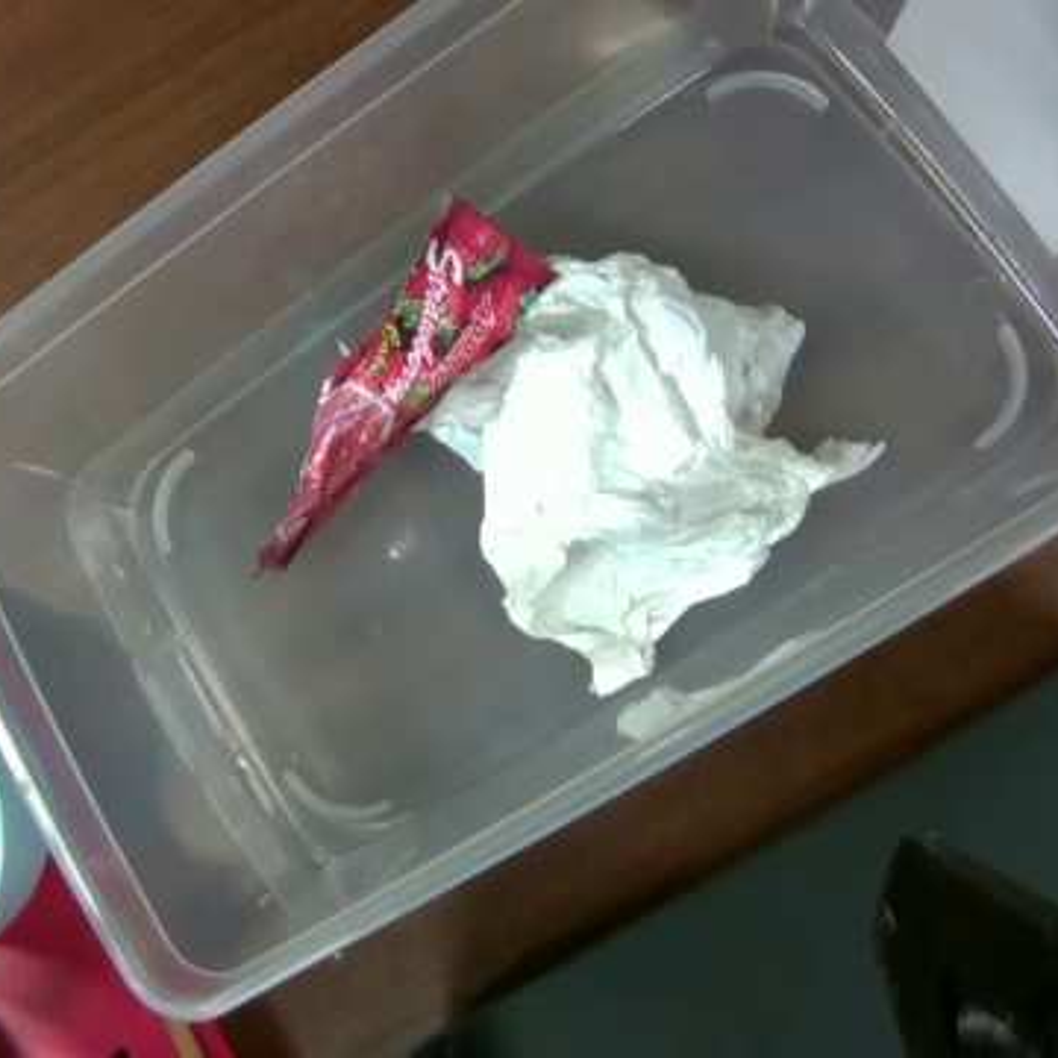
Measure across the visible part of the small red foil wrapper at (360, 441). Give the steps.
True size ≈ 13.4 cm
Opposite edges: (269, 571), (506, 234)
Size in the image = √((506 − 269)² + (571 − 234)²) = 412 px
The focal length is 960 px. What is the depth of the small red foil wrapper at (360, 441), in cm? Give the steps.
Depth = focal length × true size / size in the image = 960 × 13.4 / 412 = 31.2 cm
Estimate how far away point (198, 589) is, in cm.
34.4
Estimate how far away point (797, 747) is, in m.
0.300
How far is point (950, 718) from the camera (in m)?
0.291
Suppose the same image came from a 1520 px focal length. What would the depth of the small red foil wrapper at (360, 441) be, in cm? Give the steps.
Depth = focal length × true size / size in the image = 1520 × 13.4 / 412 = 49.4 cm
